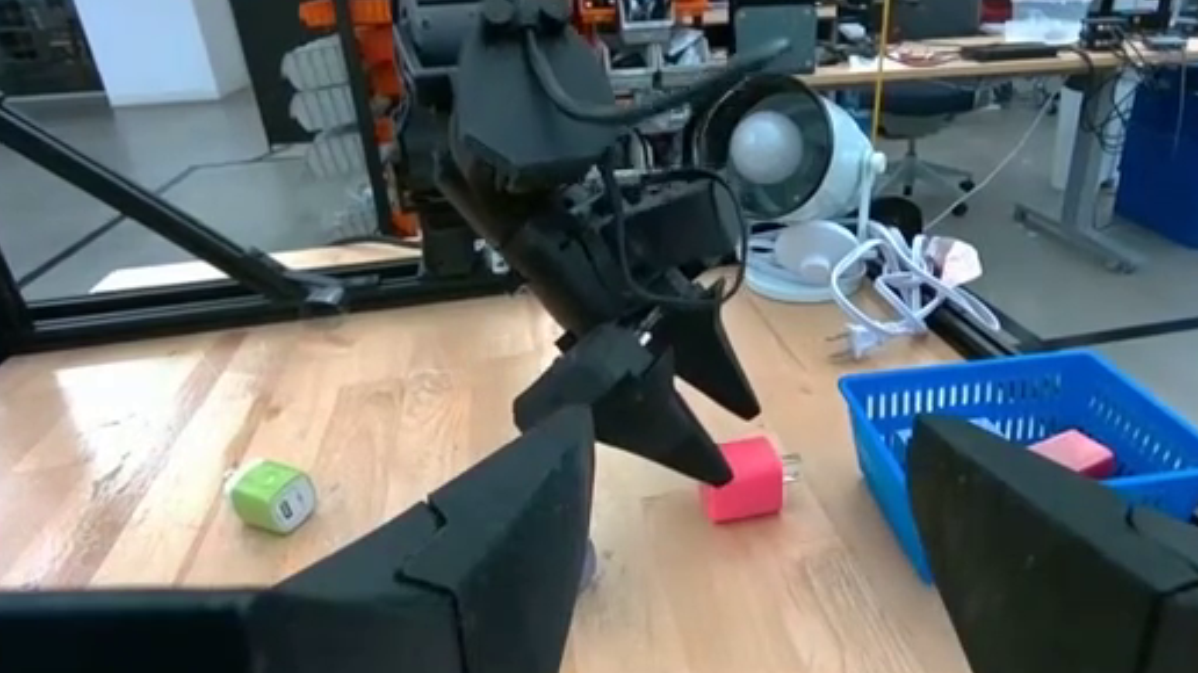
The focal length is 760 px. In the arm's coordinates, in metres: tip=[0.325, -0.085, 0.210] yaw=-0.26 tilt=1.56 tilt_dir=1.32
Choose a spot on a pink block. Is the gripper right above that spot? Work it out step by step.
Pink block: at (751, 497)
Going straight down, the gripper lands: below the image
Offset right in the image ≈ 0.021 m
Offset up in the image ≈ 0.232 m
Image right, in the arm's axes = (cos(yaw), sin(yaw)) = (cos(-0.26), sin(-0.26)) = (0.966, -0.257)
Image up, in the arm's axes = (-sin(yaw), cos(yaw)) = (0.257, 0.966)
Move = offset right × image right + offset up × image up = 0.021 × (0.966, -0.257) + 0.232 × (0.257, 0.966) = (0.080, 0.219) m
Target = tip + move = (0.325, -0.085) + (0.080, 0.219) = (0.405, 0.134) m
Length of the move = √(0.080² + 0.219²) = 0.233 m
Lined up (within 0.02 m)? 0.233 ≥ 0.02, so no
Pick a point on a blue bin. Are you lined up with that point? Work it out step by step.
Blue bin: at (1038, 395)
Going straight down, the gripper lands: below the image
Offset right in the image ≈ 0.194 m
Offset up in the image ≈ 0.292 m
Image right, in the arm's axes = (cos(yaw), sin(yaw)) = (cos(-0.26), sin(-0.26)) = (0.966, -0.257)
Image up, in the arm's axes = (-sin(yaw), cos(yaw)) = (0.257, 0.966)
Move = offset right × image right + offset up × image up = 0.194 × (0.966, -0.257) + 0.292 × (0.257, 0.966) = (0.262, 0.232) m
Target = tip + move = (0.325, -0.085) + (0.262, 0.232) = (0.587, 0.147) m
Length of the move = √(0.262² + 0.232²) = 0.350 m
Lined up (within 0.02 m)? 0.350 ≥ 0.02, so no
